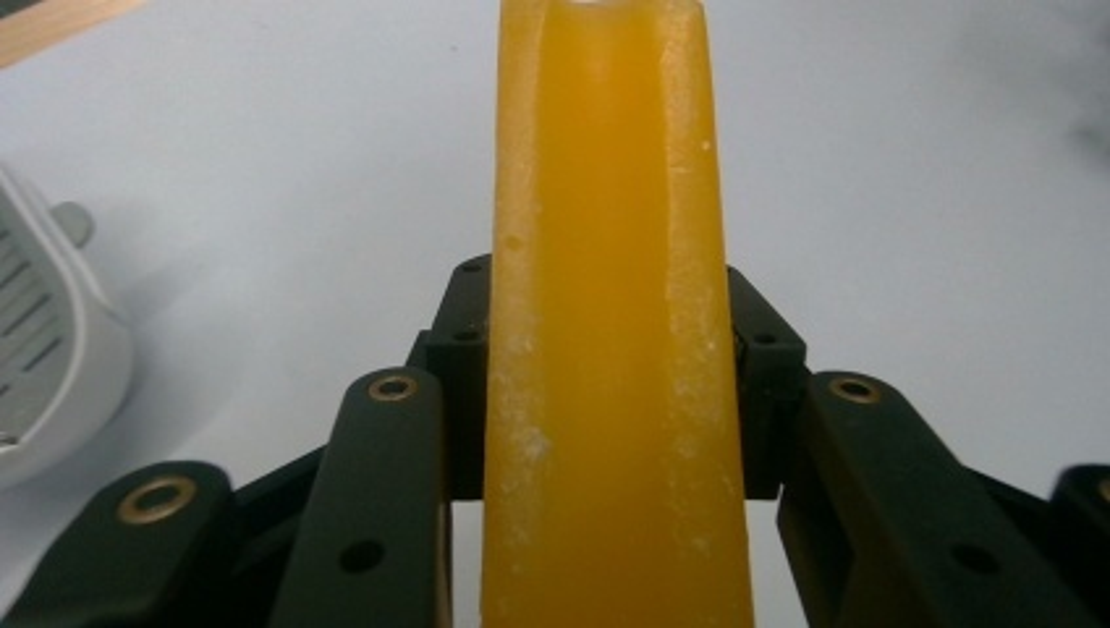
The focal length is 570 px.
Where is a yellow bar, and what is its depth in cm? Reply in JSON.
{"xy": [613, 482], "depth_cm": 7.0}
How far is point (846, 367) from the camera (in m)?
0.244
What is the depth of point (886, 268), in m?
0.264
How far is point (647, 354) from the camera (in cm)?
7.5
